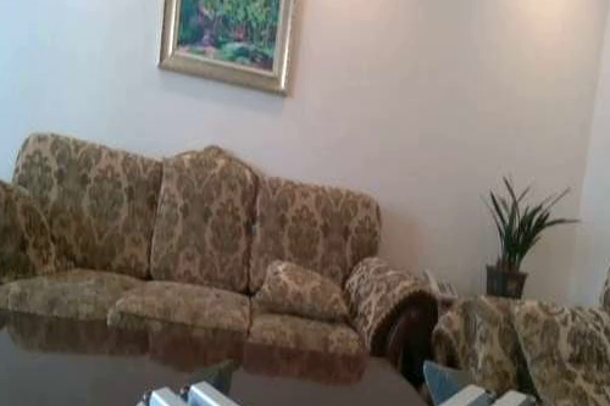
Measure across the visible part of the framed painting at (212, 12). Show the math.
Real span ≈ 79.6 cm
Edges: (165, 8), (293, 21)
Span in pixels = sqrt((293 - 165)^2 + (21 - 8)^2) = 129 px
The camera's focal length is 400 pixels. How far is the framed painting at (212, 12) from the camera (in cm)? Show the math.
Depth = focal length * real span / span in pixels = 400 * 79.6 / 129 = 246.8 cm
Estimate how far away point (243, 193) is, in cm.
230.6
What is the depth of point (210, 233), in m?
2.238
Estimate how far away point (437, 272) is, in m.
2.762
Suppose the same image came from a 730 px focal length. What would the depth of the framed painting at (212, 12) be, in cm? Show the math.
Depth = focal length * real span / span in pixels = 730 * 79.6 / 129 = 450.4 cm
